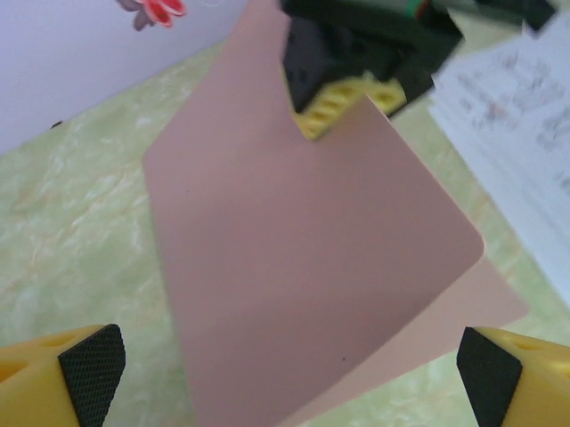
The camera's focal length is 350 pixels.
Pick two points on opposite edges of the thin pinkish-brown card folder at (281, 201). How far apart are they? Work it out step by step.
Physical span: about 29.1 cm
Opposite edges: (214, 63), (372, 388)
Span in pixels = sqrt((372 - 214)^2 + (388 - 63)^2) = 361 px
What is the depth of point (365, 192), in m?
0.157
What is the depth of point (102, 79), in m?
0.472
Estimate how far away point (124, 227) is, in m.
0.361
